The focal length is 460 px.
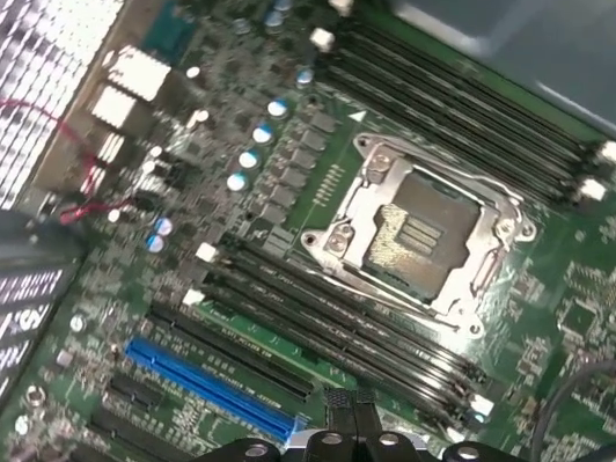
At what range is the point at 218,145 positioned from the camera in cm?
23.4

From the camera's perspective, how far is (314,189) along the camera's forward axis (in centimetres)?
23.2

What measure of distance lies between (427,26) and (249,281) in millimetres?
158

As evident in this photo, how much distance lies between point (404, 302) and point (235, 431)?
10.8 centimetres

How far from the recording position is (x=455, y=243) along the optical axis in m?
0.226

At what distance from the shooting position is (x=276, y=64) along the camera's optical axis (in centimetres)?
23.4

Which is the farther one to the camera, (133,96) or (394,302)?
(394,302)

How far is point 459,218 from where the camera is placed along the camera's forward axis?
0.743 ft

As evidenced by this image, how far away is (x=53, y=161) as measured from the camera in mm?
207

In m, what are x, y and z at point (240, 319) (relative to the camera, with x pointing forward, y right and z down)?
(0.211, -0.031, 0.040)

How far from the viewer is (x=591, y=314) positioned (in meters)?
0.226

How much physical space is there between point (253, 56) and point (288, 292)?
121mm

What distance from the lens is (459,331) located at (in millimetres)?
226

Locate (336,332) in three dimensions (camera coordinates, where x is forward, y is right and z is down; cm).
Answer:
(23.0, 1.4, 5.2)

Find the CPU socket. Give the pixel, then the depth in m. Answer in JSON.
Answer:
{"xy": [422, 231], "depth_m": 0.227}

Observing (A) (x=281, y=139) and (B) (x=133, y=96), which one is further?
(A) (x=281, y=139)

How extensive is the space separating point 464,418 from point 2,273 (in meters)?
0.211
